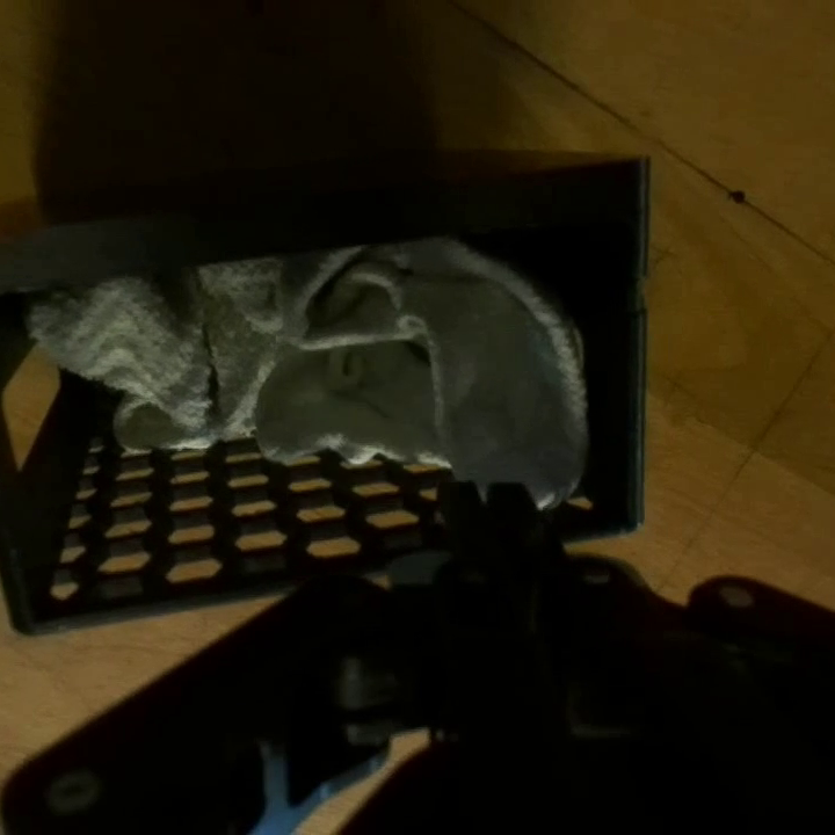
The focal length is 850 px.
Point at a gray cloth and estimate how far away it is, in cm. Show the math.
Pixel: (510, 384)
Endpoints: (29, 308), (586, 386)
Apparent span = √((586 - 29)² + (386 - 308)²) = 562 px
Real span ≈ 12.4 cm
Distance from the camera = focal length × real span / apparent span = 850 × 12.4 / 562 = 18.8 cm
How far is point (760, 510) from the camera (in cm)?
35.2
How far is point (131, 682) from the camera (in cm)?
32.8
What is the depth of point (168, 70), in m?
0.262
